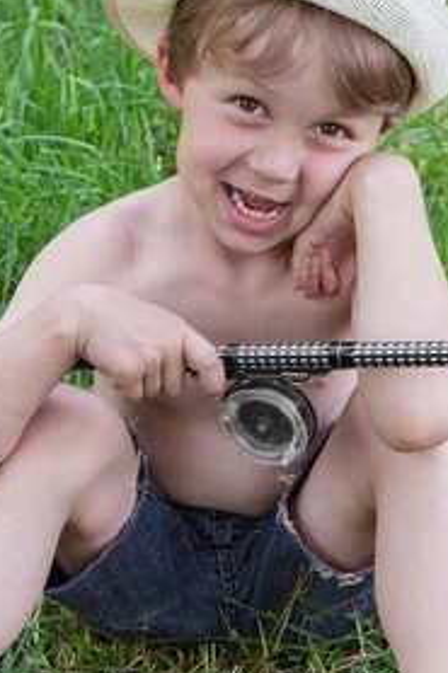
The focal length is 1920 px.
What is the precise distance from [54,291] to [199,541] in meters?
0.41

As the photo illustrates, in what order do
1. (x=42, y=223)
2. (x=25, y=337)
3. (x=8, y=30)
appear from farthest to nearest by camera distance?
(x=8, y=30)
(x=42, y=223)
(x=25, y=337)

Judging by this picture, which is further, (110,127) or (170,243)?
(110,127)

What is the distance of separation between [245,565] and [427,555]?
354 mm

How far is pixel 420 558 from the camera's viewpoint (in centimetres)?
232

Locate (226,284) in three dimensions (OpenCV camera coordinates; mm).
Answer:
(3, -68, 2514)

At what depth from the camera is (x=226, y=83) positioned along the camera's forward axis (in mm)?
2333

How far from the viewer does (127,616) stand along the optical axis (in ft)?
8.45

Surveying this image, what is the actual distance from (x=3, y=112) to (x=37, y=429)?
134 cm

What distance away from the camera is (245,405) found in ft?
8.04

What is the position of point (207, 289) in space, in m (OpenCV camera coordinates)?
(-0.02, -0.06, 2.51)

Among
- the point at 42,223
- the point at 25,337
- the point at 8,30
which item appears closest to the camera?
the point at 25,337

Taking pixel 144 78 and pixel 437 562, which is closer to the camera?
pixel 437 562

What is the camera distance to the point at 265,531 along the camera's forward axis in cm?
253

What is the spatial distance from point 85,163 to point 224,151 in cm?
113

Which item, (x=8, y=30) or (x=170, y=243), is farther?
(x=8, y=30)

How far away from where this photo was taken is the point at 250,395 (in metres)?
2.44

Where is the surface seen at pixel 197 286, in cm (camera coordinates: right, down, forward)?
(-3, -6, 251)

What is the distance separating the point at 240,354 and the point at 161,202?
365 mm

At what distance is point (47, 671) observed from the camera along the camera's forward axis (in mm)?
2659

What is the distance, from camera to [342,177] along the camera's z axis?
237 cm

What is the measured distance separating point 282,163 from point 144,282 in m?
0.29

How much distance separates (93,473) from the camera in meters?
2.36
